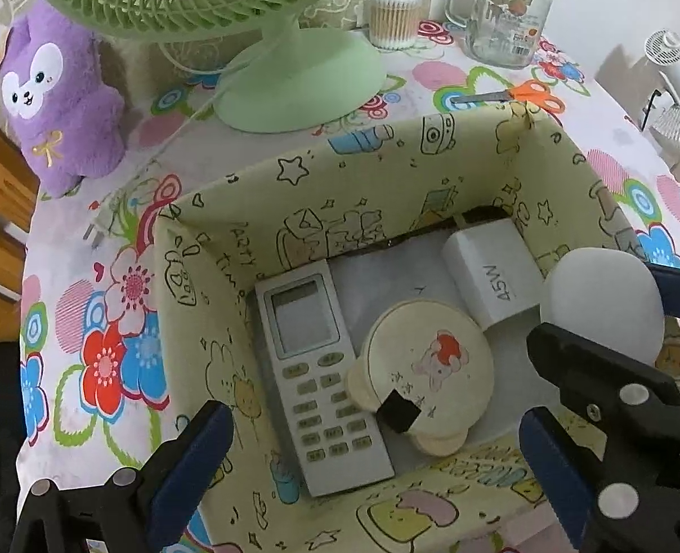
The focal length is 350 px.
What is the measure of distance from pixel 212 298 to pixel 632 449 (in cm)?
16.0

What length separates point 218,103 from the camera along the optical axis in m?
0.292

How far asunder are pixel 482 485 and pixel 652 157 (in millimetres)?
383

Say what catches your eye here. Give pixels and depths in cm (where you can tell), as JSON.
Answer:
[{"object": "white charger block", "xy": [493, 266], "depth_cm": 17.3}, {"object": "green desk fan", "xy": [297, 80], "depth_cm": 27.3}, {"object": "purple plush toy", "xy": [61, 98]}, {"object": "white remote control", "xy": [323, 379], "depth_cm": 16.4}, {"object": "cotton swab tub", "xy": [393, 13], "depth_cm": 27.8}, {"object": "pale yellow fabric box", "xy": [359, 152], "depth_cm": 13.8}]

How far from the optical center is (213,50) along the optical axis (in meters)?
0.321

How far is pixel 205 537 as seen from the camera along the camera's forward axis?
159 millimetres

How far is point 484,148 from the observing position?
5.98 inches

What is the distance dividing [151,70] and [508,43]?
389 millimetres

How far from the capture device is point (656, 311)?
3.28 inches

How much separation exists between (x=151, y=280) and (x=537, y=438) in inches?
9.98

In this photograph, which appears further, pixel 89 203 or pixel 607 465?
pixel 89 203

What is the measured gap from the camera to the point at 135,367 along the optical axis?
207 mm

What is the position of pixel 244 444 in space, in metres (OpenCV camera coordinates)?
(-0.040, 0.066, 0.122)

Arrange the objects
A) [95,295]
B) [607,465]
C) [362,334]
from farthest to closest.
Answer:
[95,295], [362,334], [607,465]

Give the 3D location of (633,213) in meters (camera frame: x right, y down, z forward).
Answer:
(0.251, -0.062, 0.217)

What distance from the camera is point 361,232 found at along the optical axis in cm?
18.4

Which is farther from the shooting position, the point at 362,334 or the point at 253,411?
the point at 362,334

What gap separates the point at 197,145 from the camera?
0.284m
